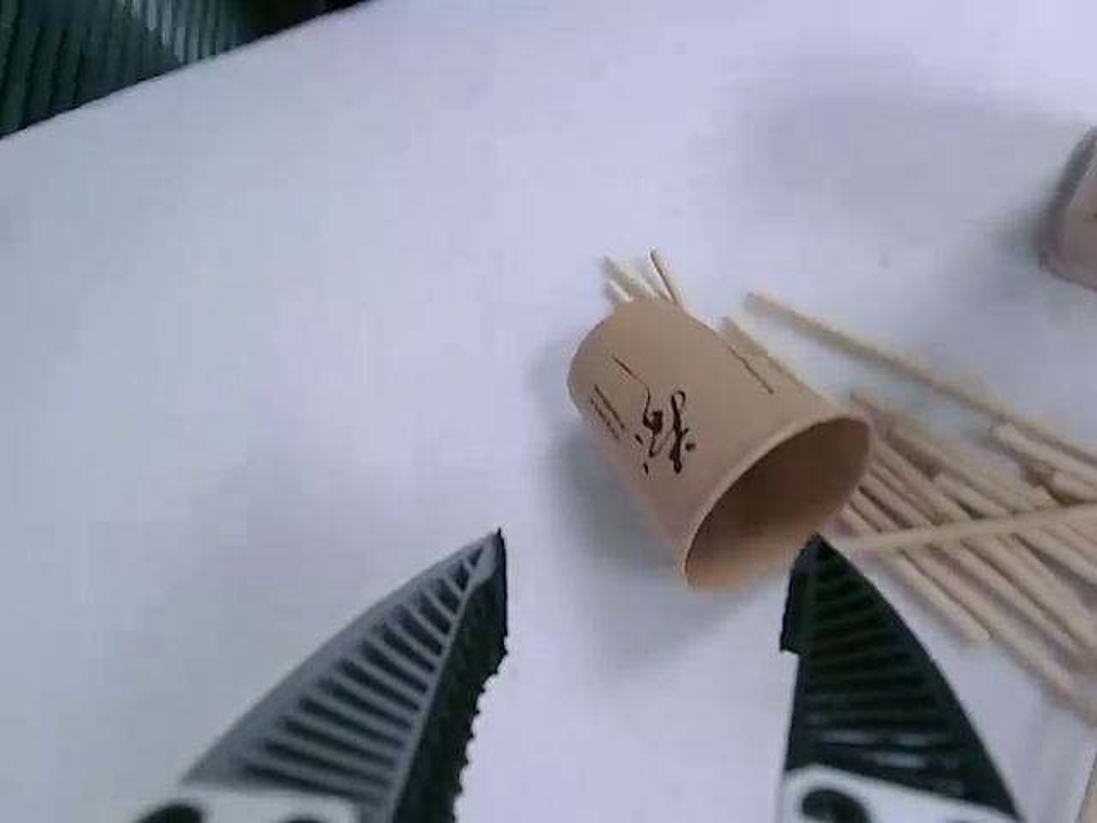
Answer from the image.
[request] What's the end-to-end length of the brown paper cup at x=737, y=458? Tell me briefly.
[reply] About 9.6 cm.
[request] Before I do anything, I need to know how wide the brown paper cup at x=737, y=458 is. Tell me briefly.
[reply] It's about 5.9 cm across.
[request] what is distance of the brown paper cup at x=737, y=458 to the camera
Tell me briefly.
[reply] The brown paper cup at x=737, y=458 sits about 20.0 cm away.
